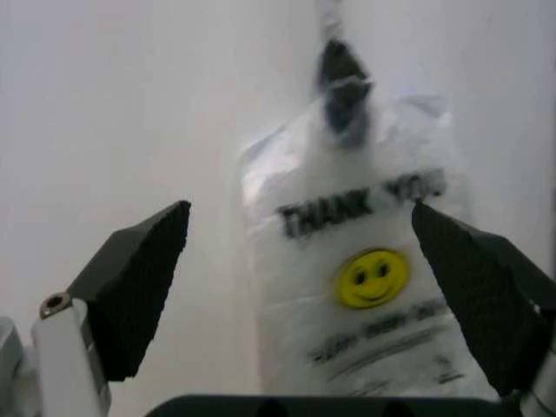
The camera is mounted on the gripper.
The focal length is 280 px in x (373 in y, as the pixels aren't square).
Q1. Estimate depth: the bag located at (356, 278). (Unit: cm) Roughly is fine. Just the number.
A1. 40

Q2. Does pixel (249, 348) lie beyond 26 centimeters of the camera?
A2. yes

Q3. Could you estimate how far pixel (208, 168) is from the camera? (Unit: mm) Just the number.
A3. 369

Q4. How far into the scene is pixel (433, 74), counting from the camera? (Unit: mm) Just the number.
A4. 464

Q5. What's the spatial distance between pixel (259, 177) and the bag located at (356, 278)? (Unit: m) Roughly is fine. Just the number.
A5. 0.17

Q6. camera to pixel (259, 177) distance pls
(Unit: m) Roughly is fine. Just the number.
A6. 0.36

